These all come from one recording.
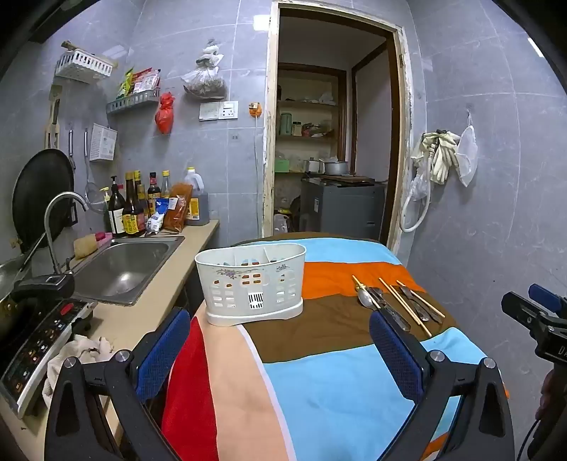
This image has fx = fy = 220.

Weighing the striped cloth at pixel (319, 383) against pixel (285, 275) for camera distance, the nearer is the striped cloth at pixel (319, 383).
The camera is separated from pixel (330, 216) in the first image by 1403 mm.
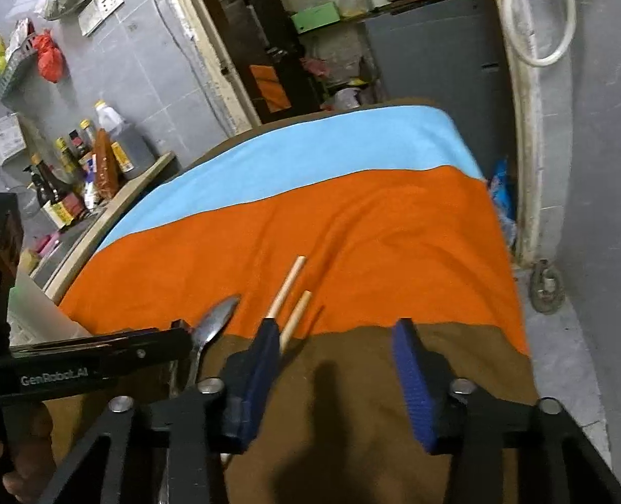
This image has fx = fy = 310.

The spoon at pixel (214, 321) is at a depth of 196 mm.
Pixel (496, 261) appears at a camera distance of 181 mm.
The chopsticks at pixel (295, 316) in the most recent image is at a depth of 181 mm.
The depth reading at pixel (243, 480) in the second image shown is 112 mm.
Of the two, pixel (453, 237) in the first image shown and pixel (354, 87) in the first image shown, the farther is pixel (354, 87) in the first image shown.
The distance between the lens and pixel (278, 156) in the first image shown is 2141 mm.
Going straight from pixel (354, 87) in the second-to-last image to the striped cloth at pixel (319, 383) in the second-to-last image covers 2366 mm.
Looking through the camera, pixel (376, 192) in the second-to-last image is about 1399 mm away.
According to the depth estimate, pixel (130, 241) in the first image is 716 mm from the camera.
